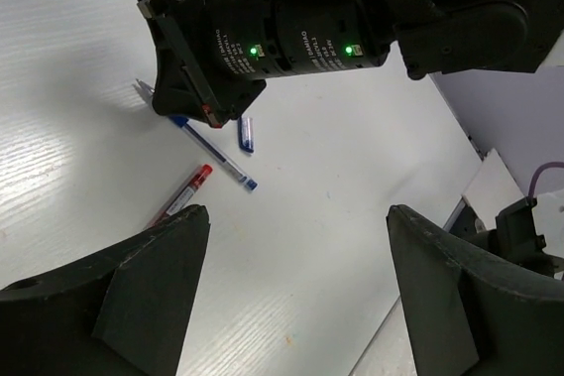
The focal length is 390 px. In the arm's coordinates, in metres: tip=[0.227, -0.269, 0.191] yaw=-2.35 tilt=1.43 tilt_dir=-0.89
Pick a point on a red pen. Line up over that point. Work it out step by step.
Red pen: pixel (204, 171)
Where the gripper would land: (150, 290)
Gap right in the picture ≈ 0.024 m
Gap up in the picture ≈ 0.101 m
Picture right, in the arm's axes = (cos(yaw), sin(yaw)) = (cos(-2.35), sin(-2.35)) = (-0.703, -0.711)
Picture up, in the arm's axes = (-sin(yaw), cos(yaw)) = (0.711, -0.703)
Move = gap right × picture right + gap up × picture up = 0.024 × (-0.703, -0.711) + 0.101 × (0.711, -0.703) = (0.055, -0.088) m
Target = tip + move = (0.227, -0.269) + (0.055, -0.088) = (0.282, -0.357) m
Distance to move = √(0.055² + (-0.088)²) = 0.104 m
Lined up before moving (within 0.02 m)? 0.104 ≥ 0.02, so no
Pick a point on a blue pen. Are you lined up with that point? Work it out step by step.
Blue pen: pixel (145, 89)
Where the gripper would land: (150, 290)
Gap right in the picture ≈ -0.038 m
Gap up in the picture ≈ 0.161 m
Picture right, in the arm's axes = (cos(yaw), sin(yaw)) = (cos(-2.35), sin(-2.35)) = (-0.703, -0.711)
Picture up, in the arm's axes = (-sin(yaw), cos(yaw)) = (0.711, -0.703)
Move = gap right × picture right + gap up × picture up = -0.038 × (-0.703, -0.711) + 0.161 × (0.711, -0.703) = (0.141, -0.086) m
Target = tip + move = (0.227, -0.269) + (0.141, -0.086) = (0.368, -0.355) m
Distance to move = √(0.141² + (-0.086)²) = 0.165 m
Lined up (within 0.02 m)? 0.165 ≥ 0.02, so no
